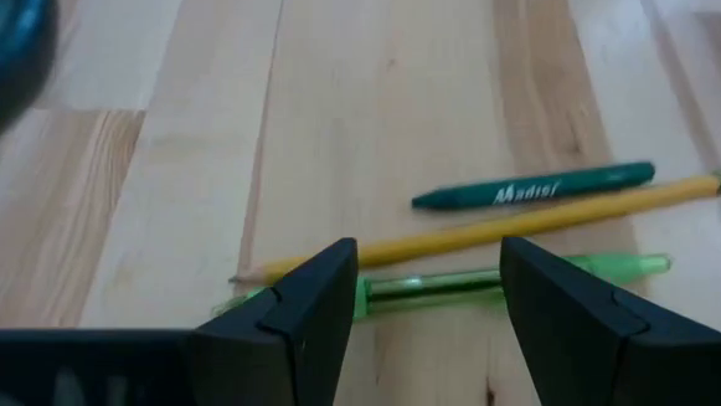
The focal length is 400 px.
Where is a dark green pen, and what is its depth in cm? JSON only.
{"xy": [534, 188], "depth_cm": 14.1}
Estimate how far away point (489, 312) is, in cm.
12.5
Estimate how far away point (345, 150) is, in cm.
14.9
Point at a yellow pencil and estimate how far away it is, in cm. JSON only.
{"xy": [516, 222], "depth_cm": 13.7}
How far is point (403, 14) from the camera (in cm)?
18.3
